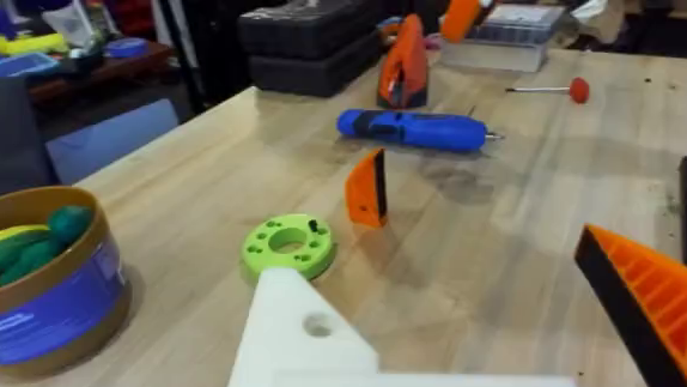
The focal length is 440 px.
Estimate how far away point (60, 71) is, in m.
1.220
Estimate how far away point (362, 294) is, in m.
0.389
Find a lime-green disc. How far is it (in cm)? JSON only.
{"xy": [289, 241], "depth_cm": 44.4}
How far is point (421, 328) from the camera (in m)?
0.355
